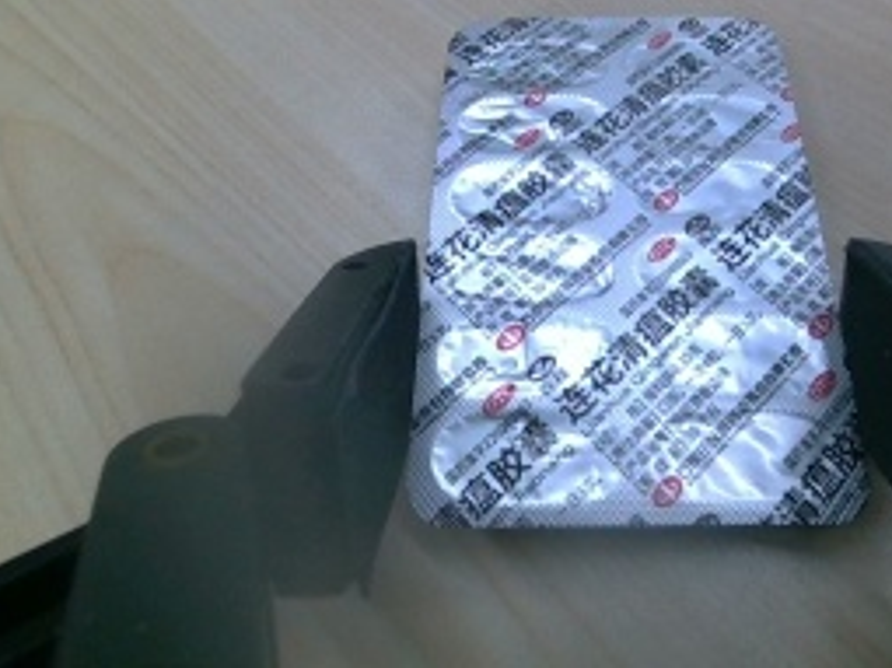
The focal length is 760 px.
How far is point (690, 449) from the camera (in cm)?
8.6
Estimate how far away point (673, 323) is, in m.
0.09
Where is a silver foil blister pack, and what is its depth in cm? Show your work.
Location: (631, 386)
Edge pixels: (425, 272), (827, 272)
Span in pixels = 827 - 425 = 402 px
Real span ≈ 5.1 cm
Distance from the camera = focal length × real span / span in pixels = 760 × 5.1 / 402 = 9.6 cm
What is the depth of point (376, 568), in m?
0.10
